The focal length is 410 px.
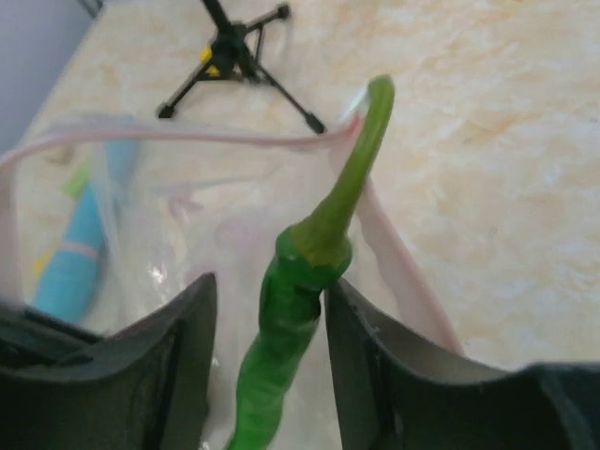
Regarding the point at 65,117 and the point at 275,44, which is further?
the point at 65,117

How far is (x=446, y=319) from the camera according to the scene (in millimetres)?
276

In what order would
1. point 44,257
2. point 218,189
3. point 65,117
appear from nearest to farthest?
point 218,189 < point 44,257 < point 65,117

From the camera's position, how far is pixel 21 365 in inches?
2.93

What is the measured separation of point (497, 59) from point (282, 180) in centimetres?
21.6

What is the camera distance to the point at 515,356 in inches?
10.00

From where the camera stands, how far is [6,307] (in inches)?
3.02

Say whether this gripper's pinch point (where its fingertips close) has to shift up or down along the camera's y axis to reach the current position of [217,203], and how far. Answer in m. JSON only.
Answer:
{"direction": "up", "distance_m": 0.041}

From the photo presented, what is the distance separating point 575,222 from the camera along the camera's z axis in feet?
0.919

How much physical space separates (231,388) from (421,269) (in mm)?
164

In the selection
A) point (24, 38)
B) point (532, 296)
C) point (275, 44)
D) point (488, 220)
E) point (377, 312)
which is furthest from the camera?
point (24, 38)

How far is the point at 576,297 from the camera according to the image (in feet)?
0.851

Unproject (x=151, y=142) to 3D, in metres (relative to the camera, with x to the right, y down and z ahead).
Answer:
(-0.167, -0.093, 0.448)

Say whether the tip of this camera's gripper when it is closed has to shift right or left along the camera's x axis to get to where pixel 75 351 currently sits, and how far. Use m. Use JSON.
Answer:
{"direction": "left", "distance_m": 0.036}

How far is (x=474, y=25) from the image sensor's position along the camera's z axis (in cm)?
38.7

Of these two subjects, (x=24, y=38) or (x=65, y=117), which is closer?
(x=65, y=117)

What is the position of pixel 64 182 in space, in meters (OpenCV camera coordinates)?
(-0.276, -0.050, 0.459)

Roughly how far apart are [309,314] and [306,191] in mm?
236

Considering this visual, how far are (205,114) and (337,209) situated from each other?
0.366 metres

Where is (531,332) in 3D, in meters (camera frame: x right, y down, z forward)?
(0.144, 0.067, 0.258)

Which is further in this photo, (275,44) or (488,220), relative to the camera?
(275,44)

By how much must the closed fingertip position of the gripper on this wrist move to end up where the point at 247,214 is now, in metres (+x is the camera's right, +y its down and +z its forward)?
(-0.037, -0.031, 0.214)

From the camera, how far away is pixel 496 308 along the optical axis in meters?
0.270

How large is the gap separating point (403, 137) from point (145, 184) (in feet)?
0.857

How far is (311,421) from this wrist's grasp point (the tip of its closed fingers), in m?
0.165

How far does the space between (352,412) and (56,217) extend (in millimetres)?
446

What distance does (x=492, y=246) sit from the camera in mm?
289
